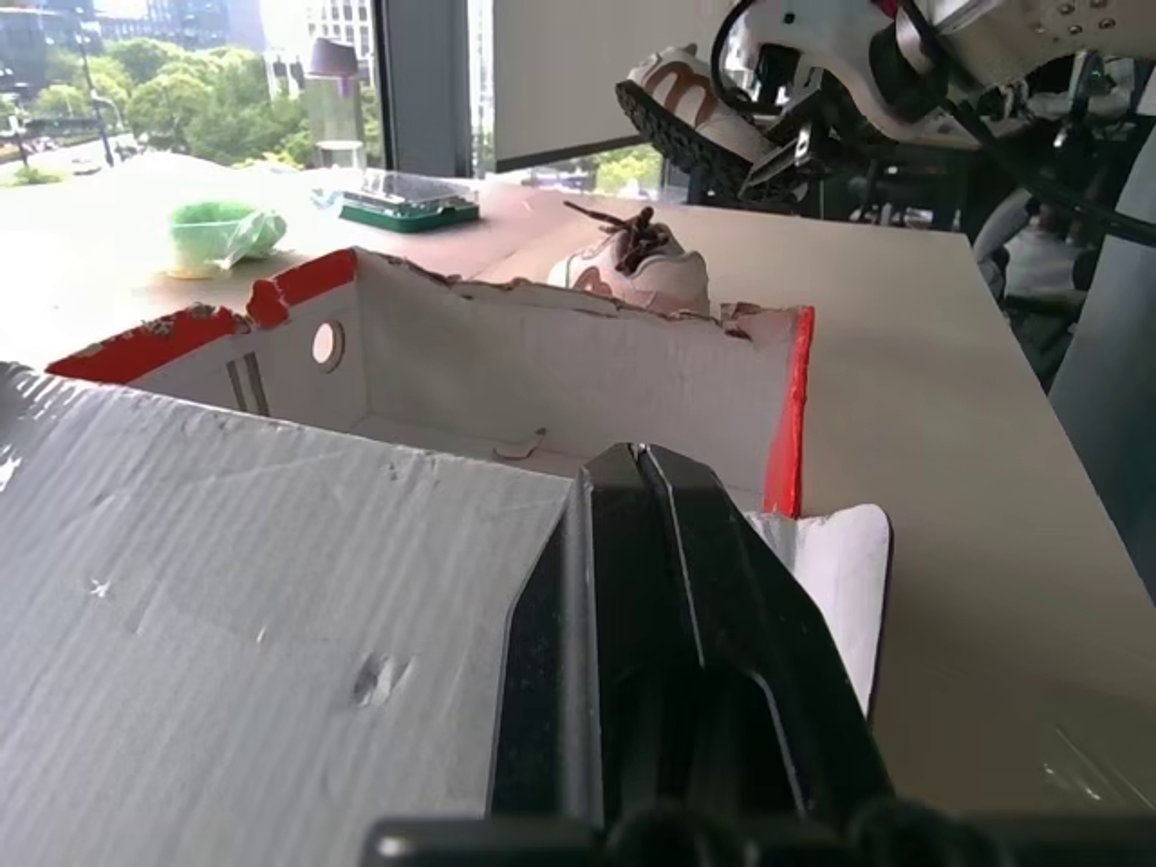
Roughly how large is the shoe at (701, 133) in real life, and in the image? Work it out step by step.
Real size ≈ 8.0 cm
Edges: (645, 60), (741, 186)
Size in pixels = √((741 − 645)² + (186 − 60)²) = 158 px
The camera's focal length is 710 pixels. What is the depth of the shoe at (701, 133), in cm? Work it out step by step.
Depth = focal length × real size / size in pixels = 710 × 8.0 / 158 = 35.9 cm
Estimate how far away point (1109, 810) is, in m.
0.173
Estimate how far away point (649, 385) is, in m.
0.282
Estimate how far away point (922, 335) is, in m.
0.457
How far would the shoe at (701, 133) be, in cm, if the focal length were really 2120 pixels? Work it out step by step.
Depth = focal length × real size / size in pixels = 2120 × 8.0 / 158 = 107.3 cm
